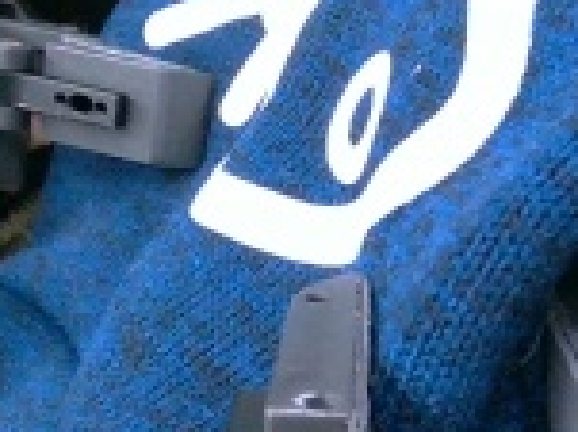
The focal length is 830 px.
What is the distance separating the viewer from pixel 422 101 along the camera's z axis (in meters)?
0.123

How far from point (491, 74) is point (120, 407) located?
84mm

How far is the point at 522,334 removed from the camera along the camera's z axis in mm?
85

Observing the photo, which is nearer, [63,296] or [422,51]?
[422,51]

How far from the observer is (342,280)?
0.328 ft

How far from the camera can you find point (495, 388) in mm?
86

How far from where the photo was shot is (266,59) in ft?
0.644

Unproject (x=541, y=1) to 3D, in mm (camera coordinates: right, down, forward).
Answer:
(34, -29, 112)

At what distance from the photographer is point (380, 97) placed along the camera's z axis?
0.446 ft

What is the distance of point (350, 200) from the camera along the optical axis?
0.129 metres

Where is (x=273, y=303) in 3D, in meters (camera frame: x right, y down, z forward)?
(-0.002, 0.014, 0.131)

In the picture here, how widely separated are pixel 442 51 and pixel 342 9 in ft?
0.137

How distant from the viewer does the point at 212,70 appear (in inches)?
8.35

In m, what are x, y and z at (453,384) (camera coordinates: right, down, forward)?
(0.017, 0.017, 0.083)

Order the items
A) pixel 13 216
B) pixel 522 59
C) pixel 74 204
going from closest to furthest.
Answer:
pixel 522 59, pixel 74 204, pixel 13 216

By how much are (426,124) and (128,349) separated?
0.227ft

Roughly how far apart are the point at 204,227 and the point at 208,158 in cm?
4.7

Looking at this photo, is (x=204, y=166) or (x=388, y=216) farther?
(x=204, y=166)

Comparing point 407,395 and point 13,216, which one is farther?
point 13,216

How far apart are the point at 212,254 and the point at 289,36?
2.43 inches

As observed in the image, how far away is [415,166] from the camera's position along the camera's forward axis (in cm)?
11.5

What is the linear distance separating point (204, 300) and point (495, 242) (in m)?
0.070

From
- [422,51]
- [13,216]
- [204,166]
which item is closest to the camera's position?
[422,51]
